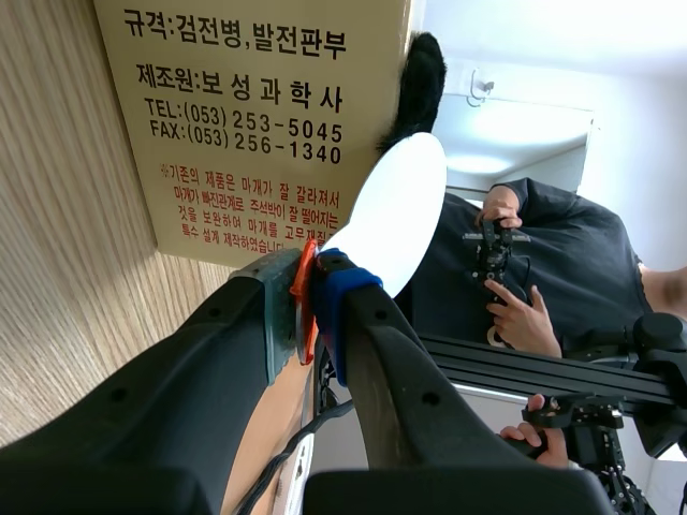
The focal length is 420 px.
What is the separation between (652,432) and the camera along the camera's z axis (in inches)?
28.78

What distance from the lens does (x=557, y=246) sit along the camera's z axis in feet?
3.324

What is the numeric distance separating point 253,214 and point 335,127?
0.053 metres

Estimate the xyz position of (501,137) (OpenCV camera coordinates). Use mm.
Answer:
(1004, -774, 2761)

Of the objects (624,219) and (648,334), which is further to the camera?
(624,219)

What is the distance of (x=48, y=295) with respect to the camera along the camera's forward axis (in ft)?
0.467

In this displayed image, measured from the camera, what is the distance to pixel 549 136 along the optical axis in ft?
8.704

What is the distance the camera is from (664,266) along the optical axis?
2.424 m

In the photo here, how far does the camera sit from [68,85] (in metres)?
0.134

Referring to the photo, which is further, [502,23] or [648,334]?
[502,23]

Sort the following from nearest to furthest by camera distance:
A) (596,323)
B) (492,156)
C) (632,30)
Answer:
(596,323), (632,30), (492,156)

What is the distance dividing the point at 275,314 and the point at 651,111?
299.3 cm

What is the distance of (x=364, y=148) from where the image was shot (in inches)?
5.67

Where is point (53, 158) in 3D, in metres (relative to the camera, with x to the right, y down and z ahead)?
(-0.096, -0.031, 0.134)

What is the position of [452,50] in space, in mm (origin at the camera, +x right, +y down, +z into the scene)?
(620, -1233, 2517)

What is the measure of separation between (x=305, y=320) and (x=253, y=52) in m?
0.086

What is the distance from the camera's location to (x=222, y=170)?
16.2 centimetres

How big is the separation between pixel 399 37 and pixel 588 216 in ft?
3.699

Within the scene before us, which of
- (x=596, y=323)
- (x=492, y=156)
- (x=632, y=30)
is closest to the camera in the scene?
(x=596, y=323)

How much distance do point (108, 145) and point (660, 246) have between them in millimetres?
2959

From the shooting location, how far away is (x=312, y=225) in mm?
168

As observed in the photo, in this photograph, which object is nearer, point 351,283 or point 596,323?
point 351,283

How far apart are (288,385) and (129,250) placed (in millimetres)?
417
